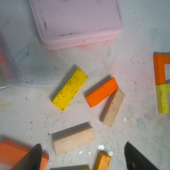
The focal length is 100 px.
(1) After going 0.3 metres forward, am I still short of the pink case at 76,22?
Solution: no
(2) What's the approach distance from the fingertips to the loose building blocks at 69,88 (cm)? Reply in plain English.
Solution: Measured along the approach axis, the fingertips are short of the loose building blocks at 69,88 by 12 centimetres.
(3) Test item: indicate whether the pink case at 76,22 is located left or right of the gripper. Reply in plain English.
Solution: Relative to the gripper, the pink case at 76,22 is on the left.
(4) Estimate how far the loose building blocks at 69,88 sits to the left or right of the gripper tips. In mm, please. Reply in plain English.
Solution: Seen from the wrist camera, the loose building blocks at 69,88 is offset from the fingertips by 28 millimetres left.
